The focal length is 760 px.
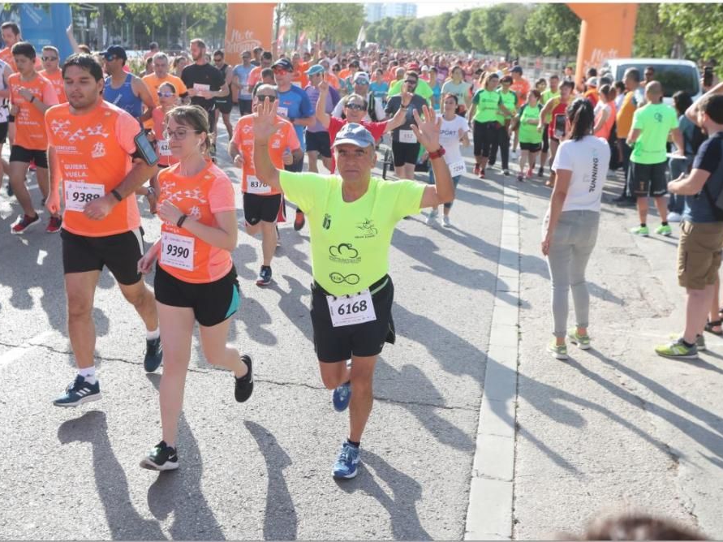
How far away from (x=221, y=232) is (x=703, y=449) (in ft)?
10.0

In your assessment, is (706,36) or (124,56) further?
(706,36)

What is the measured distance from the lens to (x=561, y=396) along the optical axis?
16.9ft

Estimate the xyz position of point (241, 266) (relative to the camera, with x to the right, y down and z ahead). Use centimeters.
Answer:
(-125, -5, 789)

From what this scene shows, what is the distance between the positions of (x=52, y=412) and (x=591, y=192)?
3999 mm

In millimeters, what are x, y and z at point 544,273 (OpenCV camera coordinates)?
(1985, 22, 8280)

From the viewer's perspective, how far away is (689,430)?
15.5 ft

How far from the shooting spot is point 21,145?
834 centimetres

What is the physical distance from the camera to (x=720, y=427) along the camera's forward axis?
15.7 ft

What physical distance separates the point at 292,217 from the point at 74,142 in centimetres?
589

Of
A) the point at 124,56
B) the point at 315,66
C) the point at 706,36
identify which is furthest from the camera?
the point at 706,36

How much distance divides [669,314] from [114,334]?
491 cm

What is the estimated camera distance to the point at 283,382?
5146 millimetres

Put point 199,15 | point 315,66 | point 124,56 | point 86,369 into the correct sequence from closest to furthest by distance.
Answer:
point 86,369
point 124,56
point 315,66
point 199,15

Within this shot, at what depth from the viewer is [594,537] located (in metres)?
1.24

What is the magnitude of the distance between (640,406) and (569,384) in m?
0.49

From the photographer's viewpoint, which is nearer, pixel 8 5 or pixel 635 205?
pixel 635 205

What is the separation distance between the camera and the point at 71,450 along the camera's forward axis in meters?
4.08

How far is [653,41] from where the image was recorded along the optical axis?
46.2m

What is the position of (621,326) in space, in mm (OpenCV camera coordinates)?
(2269, 484, 6677)

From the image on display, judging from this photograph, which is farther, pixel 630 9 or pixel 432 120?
pixel 630 9

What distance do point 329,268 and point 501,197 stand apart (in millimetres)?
9298

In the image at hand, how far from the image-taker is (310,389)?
5.06 meters
